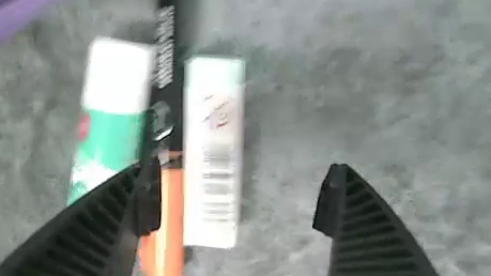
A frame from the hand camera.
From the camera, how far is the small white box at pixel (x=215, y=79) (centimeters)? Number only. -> 14.7
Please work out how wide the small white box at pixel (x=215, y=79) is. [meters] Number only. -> 0.018
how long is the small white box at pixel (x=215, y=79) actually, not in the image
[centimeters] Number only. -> 5.9
